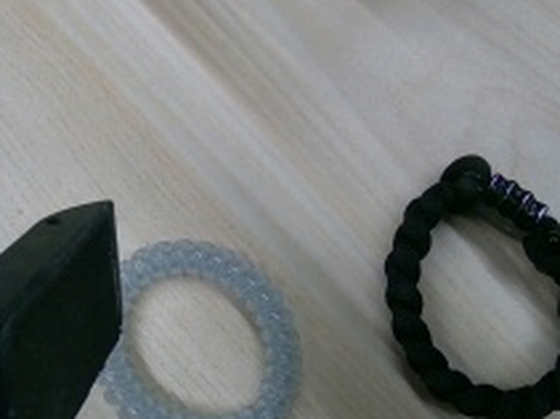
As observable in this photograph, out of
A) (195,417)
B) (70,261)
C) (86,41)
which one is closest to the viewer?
(70,261)

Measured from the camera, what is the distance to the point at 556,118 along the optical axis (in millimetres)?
146

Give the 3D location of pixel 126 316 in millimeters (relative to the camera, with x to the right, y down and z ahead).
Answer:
(-38, 27, 144)

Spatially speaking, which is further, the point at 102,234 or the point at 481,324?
the point at 481,324

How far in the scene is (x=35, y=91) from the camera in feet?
0.511

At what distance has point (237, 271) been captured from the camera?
0.141 metres

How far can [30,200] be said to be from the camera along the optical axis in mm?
151

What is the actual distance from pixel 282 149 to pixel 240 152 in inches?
0.43

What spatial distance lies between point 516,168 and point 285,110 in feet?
0.200

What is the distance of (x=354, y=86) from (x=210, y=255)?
58 millimetres

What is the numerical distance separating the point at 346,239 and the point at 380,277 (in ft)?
0.041

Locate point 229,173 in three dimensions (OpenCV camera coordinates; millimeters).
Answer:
(-13, -9, 149)

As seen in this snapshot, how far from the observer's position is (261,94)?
0.152 m

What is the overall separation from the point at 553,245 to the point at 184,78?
0.100 metres

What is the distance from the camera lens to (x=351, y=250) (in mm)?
144

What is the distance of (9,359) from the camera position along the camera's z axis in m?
0.064

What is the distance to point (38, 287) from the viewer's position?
7.0 cm

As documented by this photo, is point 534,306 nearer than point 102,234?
No

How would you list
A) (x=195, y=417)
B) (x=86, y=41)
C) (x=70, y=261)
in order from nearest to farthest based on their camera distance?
(x=70, y=261), (x=195, y=417), (x=86, y=41)

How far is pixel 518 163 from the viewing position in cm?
14.5

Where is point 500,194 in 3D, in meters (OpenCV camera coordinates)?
(0.051, -0.003, 0.131)

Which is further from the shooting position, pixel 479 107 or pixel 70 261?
pixel 479 107

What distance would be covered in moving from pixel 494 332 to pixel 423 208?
3.6 centimetres
